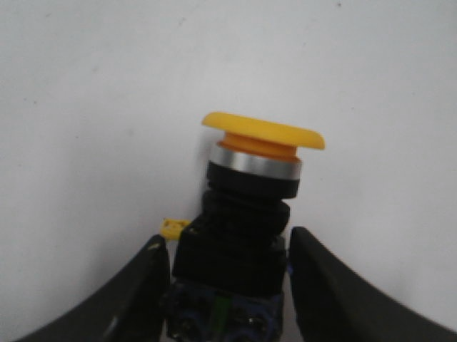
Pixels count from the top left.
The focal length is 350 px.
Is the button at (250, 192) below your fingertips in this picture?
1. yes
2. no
2

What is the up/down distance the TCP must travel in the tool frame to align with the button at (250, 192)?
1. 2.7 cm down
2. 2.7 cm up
2

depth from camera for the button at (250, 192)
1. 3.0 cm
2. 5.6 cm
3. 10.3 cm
3

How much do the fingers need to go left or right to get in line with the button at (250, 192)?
0.4 cm to the right.

